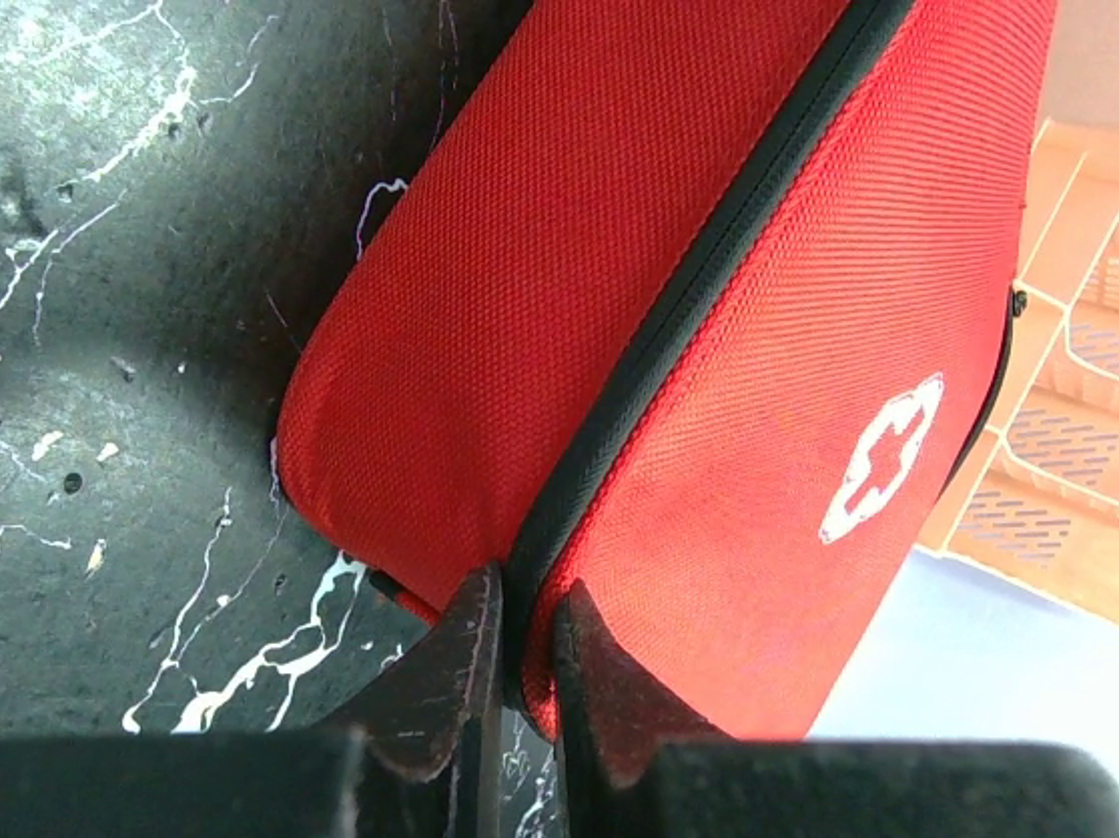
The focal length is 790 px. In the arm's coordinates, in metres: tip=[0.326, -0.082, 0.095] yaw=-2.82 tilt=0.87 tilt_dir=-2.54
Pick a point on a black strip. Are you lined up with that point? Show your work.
Black strip: at (837, 61)
Where the gripper would land if lowered straight down: (289, 433)
Gap right in the image ~ 0.061 m
Gap up in the image ~ 0.083 m
Image right, in the arm's axes = (cos(yaw), sin(yaw)) = (cos(-2.82), sin(-2.82)) = (-0.949, -0.316)
Image up, in the arm's axes = (-sin(yaw), cos(yaw)) = (0.316, -0.949)
Move = gap right * image right + gap up * image up = 0.061 * (-0.949, -0.316) + 0.083 * (0.316, -0.949) = (-0.032, -0.098) m
New position = tip + move = (0.326, -0.082) + (-0.032, -0.098) = (0.294, -0.180) m
Distance to move = sqrt((-0.032)**2 + (-0.098)**2) = 0.103 m
Lined up (within 0.02 m)? 0.103 >= 0.02, so no
